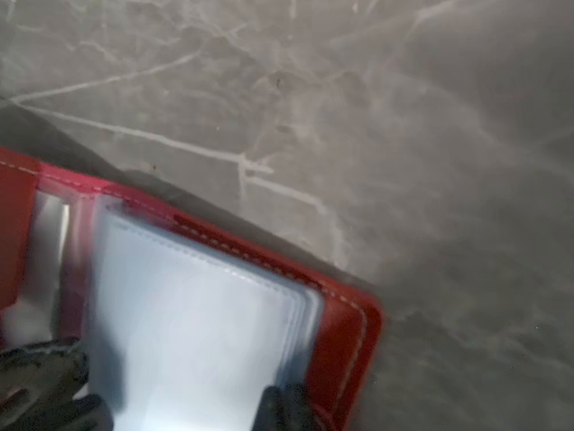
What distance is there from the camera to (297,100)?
8.8 centimetres

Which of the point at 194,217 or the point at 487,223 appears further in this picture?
the point at 194,217

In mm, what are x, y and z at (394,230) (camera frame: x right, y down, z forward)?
(24, 3, 88)

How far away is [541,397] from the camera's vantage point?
8.6 centimetres

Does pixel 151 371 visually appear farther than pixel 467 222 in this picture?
Yes

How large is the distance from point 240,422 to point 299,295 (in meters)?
0.038

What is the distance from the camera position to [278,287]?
9.5cm

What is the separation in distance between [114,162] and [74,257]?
0.102 feet

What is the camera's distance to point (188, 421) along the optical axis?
0.110 meters

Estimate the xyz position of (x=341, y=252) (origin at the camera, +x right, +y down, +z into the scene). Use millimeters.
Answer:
(13, 8, 93)

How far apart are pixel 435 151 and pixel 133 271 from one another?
0.270 feet

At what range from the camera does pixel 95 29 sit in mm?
101

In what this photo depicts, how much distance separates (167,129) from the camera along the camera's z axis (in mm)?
101

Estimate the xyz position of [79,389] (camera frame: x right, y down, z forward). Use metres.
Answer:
(-0.064, 0.049, 0.121)

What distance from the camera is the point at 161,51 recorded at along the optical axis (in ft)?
0.317

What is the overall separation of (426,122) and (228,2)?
0.052 meters

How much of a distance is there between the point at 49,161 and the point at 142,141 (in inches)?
1.41

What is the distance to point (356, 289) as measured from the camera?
9.4 centimetres

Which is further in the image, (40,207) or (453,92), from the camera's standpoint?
(40,207)

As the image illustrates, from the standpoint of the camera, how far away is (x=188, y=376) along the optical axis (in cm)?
10.7
